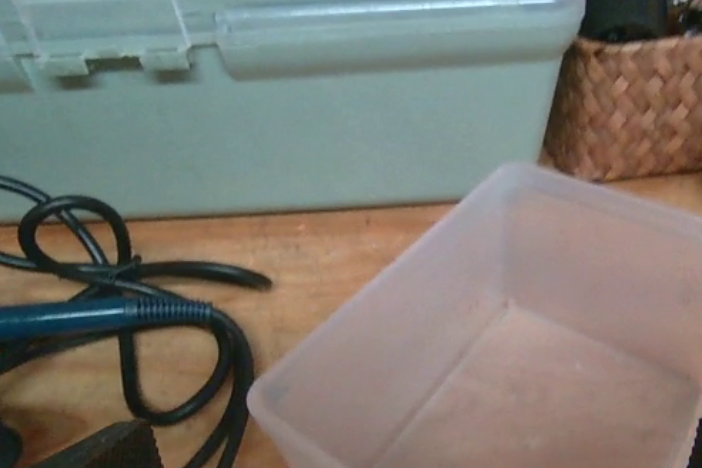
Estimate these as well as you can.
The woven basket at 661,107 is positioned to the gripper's right.
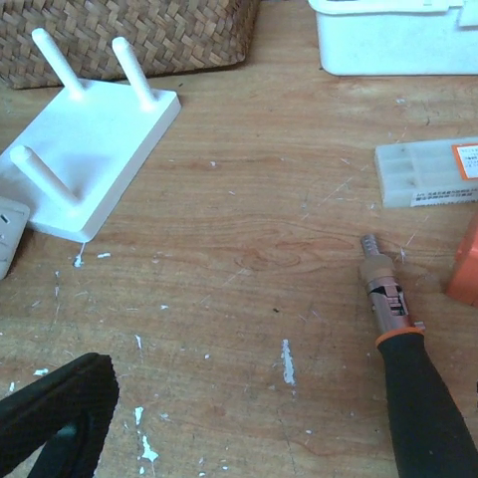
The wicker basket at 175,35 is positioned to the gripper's left.
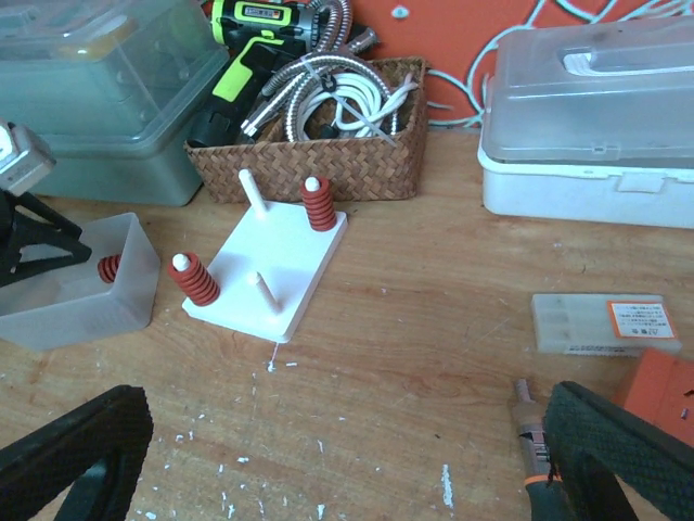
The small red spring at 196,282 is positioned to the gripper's left.
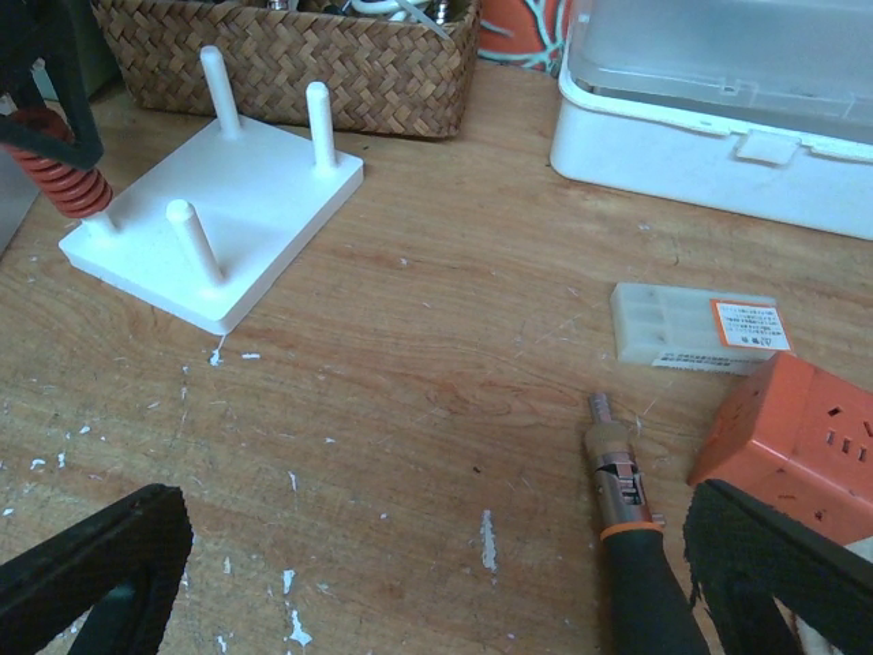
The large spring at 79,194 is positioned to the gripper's left.
